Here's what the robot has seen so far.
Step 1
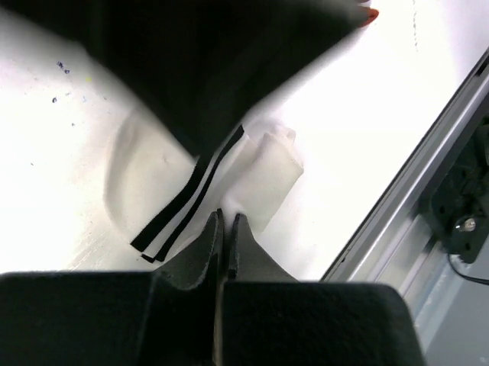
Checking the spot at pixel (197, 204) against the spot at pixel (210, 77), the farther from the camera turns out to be the spot at pixel (197, 204).
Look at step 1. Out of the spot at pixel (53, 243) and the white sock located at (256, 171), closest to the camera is the spot at pixel (53, 243).
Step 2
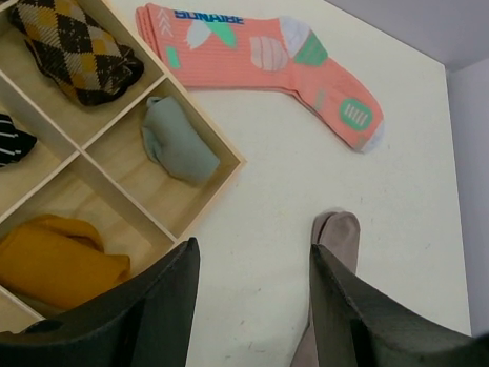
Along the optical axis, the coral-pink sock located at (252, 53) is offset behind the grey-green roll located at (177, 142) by 4 inches.
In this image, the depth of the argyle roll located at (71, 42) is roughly 13 inches.
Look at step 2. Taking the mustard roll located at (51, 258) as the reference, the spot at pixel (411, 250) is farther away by 13 inches.
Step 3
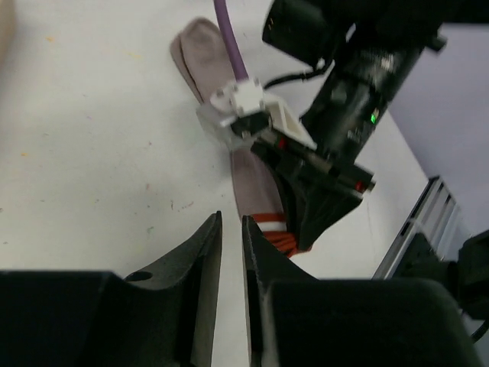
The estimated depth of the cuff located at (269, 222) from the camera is 13 inches.
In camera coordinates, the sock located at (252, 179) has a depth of 13 inches.
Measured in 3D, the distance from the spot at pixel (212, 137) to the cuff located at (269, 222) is 5 inches.
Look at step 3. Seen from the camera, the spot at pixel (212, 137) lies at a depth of 8 inches.
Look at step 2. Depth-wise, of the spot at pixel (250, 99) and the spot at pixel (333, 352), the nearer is the spot at pixel (333, 352).
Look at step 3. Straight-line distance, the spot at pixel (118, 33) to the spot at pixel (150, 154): 5 inches.
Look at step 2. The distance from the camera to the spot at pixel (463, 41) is 29 inches.
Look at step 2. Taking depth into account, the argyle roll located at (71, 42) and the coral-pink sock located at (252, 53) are 9 inches apart.
